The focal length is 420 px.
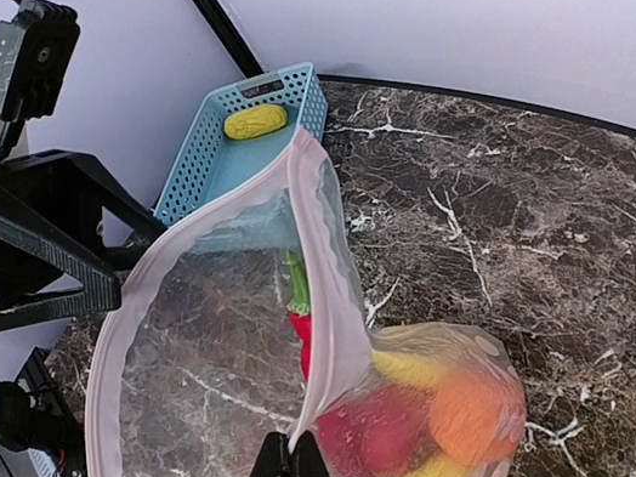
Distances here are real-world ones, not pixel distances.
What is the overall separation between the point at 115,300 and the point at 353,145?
0.490m

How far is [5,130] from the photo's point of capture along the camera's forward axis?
0.498 feet

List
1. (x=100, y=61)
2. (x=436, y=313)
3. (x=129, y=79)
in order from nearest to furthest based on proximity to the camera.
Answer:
(x=436, y=313)
(x=100, y=61)
(x=129, y=79)

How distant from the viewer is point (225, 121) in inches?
27.94

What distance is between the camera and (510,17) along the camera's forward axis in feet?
1.413

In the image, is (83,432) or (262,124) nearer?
(83,432)

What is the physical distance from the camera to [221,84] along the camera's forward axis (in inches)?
31.76

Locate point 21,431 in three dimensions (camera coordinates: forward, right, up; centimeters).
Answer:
(41.2, -39.0, -26.0)

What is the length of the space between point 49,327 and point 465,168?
2.465 feet

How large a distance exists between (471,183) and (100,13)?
64.0cm

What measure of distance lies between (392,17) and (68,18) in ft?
1.670

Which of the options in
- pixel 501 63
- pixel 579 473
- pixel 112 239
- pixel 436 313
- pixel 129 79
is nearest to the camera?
pixel 579 473

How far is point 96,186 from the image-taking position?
0.182m

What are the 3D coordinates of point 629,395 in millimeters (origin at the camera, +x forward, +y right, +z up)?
(289, 286, -141)

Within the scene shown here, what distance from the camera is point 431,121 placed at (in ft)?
1.812

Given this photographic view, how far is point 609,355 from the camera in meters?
0.316

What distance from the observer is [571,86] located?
45.5cm

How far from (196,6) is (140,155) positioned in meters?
0.315

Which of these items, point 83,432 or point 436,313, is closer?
point 436,313

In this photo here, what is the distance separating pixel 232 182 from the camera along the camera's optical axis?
64.6 cm

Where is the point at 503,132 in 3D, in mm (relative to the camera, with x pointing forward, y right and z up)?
(495, 242, 136)

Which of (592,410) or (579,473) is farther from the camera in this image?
(592,410)

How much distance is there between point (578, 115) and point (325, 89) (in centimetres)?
41.3
